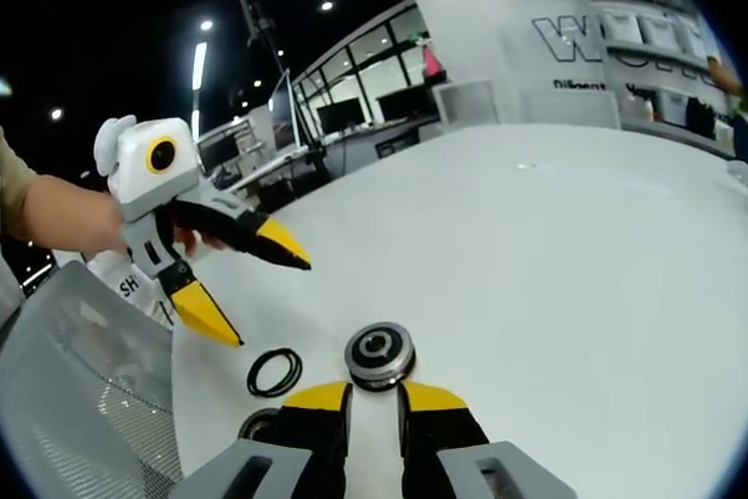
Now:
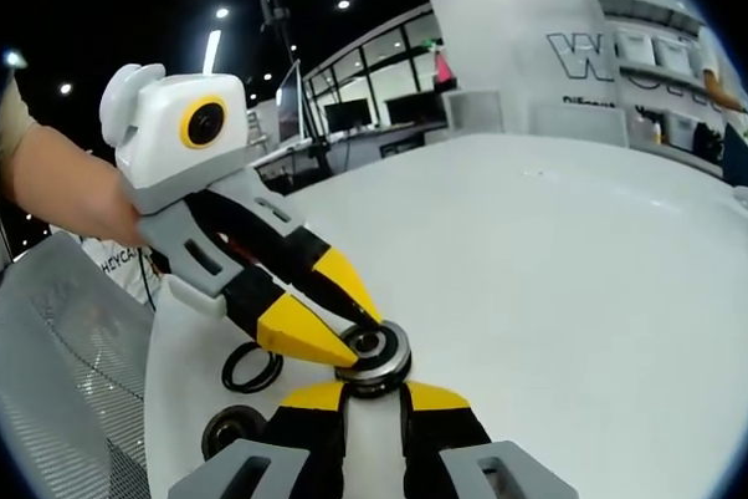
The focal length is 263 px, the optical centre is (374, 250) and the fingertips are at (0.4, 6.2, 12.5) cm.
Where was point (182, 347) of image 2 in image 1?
[203, 360]
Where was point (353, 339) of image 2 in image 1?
[363, 340]
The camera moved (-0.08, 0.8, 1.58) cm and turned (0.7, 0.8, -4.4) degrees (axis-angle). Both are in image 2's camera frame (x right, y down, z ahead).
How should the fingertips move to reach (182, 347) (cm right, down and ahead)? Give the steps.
Same point in image 1: (203, 360)
Lens distortion: too large to triangulate
Depth ≈ 17.7 cm
Right of the camera ≈ -17.3 cm
Down from the camera ≈ 8.7 cm
From the fingertips = (right, down, depth) − fingertips = (-17.3, 8.7, 17.7) − (0.4, 6.2, 12.5) = (-17.7, 2.5, 5.2) cm
Would closing now pinch that exact spot? no
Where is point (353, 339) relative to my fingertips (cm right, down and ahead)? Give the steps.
Same point in image 1: (363, 340)
Lens distortion: small
Corrected for the turn = (363, 340) rotated by (-0.7, -0.8, 4.4) degrees = (352, 342)
Disparity in y = 342 − 339 = 3 px, too small to triangulate
Depth ≈ 13.3 cm
Right of the camera = (x − centre x) × depth ÷ focal length = (353 − 374) × 13.3 ÷ 263 = -1.1 cm
Down from the camera = (y − centre y) × depth ÷ focal length = (339 − 250) × 13.3 ÷ 263 = 4.5 cm
From the fingertips = (right, down, depth) − fingertips = (-1.1, 4.5, 13.3) − (0.4, 6.2, 12.5) = (-1.5, -1.7, 0.8) cm
Would closing now pinch that exact spot? maybe
